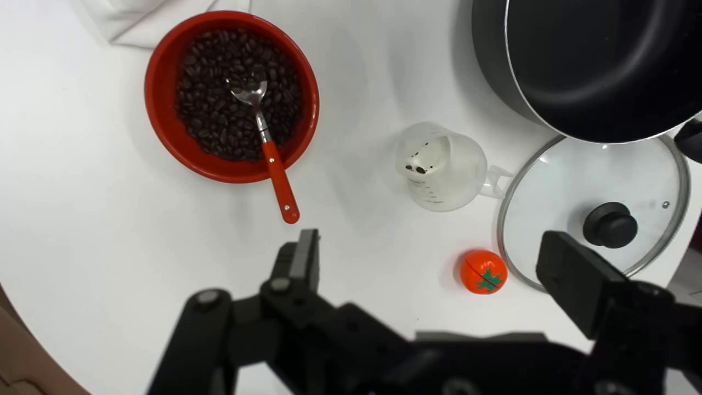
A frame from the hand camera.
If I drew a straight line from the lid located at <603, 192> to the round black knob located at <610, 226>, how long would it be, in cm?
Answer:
5.9
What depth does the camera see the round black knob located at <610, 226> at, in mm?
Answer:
495
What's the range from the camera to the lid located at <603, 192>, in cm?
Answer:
53.2
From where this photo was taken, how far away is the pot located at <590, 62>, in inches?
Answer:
18.1
